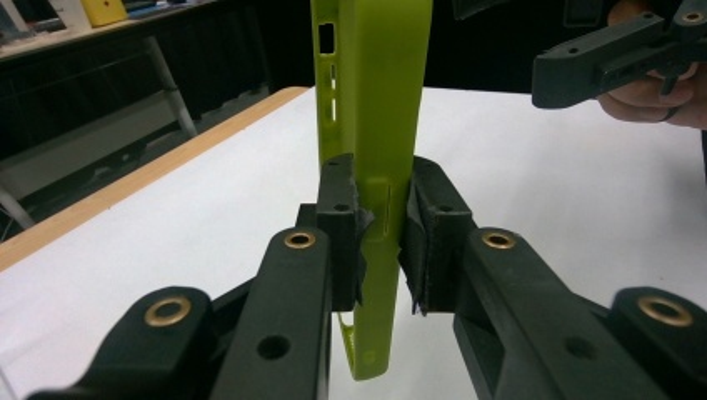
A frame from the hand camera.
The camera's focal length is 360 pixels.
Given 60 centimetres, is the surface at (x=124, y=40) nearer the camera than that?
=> no
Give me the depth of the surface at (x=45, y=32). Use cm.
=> 111.0 centimetres
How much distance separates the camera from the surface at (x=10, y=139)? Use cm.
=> 131.9 centimetres
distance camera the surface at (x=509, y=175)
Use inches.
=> 13.5 inches
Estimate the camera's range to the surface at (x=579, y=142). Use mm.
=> 377 millimetres
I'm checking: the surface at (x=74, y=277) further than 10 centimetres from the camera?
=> yes
